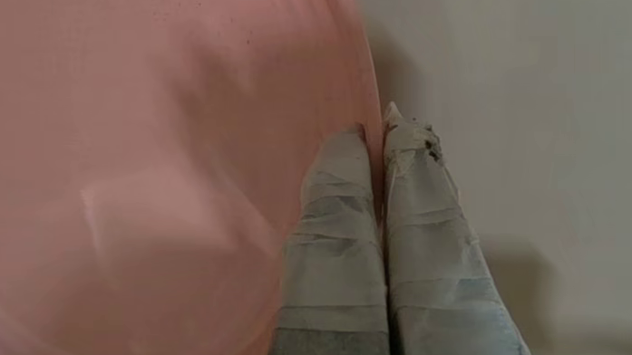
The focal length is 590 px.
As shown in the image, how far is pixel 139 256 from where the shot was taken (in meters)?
0.189

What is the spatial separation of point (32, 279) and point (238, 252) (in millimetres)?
75

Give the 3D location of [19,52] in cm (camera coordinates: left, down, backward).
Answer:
(9.4, -4.0, -18.7)

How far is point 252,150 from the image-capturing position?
6.66 inches

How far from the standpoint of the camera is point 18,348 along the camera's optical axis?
196mm

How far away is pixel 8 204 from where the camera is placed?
0.646ft

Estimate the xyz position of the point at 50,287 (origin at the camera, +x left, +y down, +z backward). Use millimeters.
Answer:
(88, 37, -196)

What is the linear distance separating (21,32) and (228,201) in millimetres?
85

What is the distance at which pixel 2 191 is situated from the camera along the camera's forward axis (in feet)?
0.645

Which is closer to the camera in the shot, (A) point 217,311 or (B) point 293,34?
(B) point 293,34

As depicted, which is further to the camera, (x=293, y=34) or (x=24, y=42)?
(x=24, y=42)

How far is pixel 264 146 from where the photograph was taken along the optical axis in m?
0.166

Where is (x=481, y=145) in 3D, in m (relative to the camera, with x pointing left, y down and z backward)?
(-0.054, -0.010, -0.189)

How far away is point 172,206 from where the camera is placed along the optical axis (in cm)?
18.5

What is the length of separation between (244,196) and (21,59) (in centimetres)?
8.5

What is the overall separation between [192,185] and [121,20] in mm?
54

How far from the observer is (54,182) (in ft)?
0.635

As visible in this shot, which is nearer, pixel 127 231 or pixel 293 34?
pixel 293 34

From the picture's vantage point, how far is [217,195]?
179 millimetres
